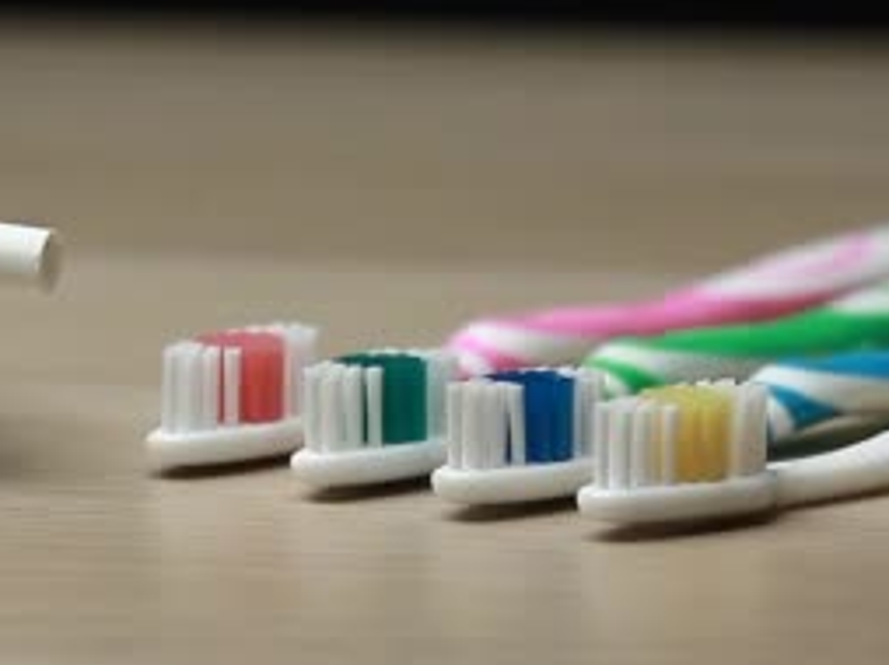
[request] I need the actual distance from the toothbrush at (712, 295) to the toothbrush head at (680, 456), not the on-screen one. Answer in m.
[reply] Roughly 0.103 m
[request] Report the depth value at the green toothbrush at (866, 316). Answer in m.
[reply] Roughly 0.688 m
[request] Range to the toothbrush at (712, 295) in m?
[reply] Roughly 0.704 m
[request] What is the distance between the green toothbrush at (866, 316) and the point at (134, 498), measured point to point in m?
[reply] Roughly 0.119 m
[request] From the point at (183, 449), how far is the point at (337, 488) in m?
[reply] Roughly 0.020 m
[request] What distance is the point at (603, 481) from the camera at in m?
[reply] Roughly 0.604 m
